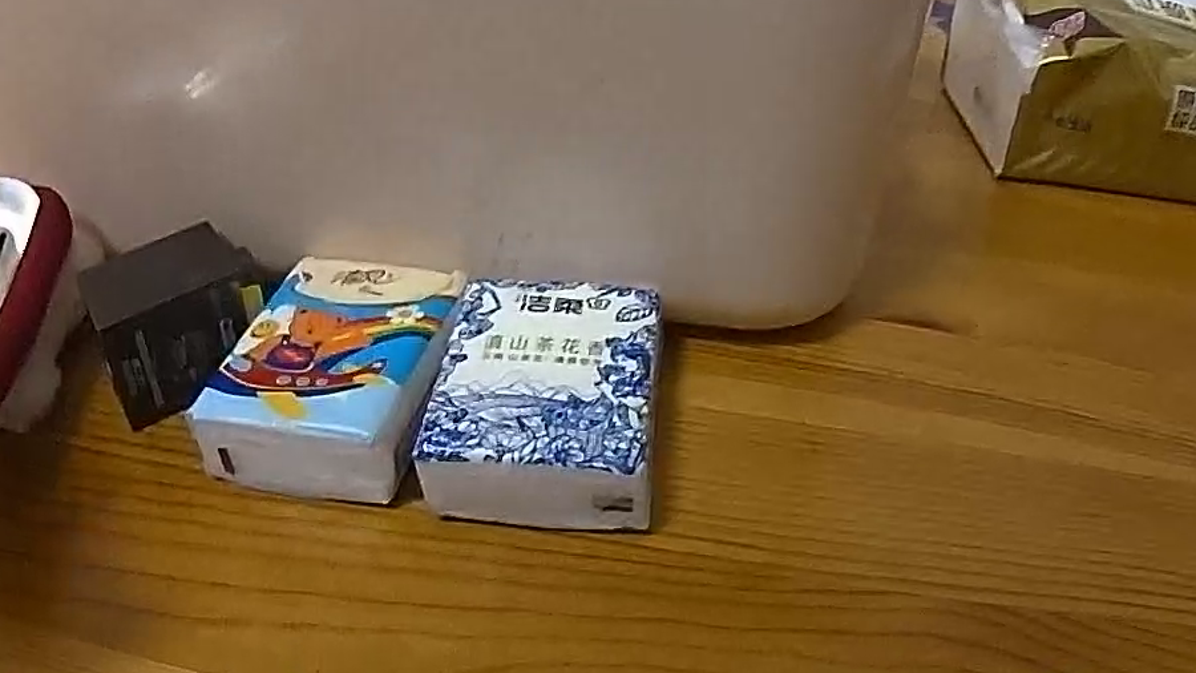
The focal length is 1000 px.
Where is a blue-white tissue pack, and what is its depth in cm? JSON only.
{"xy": [541, 415], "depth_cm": 20.2}
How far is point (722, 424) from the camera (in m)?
0.238
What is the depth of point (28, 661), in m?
0.170
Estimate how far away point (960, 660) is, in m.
0.192
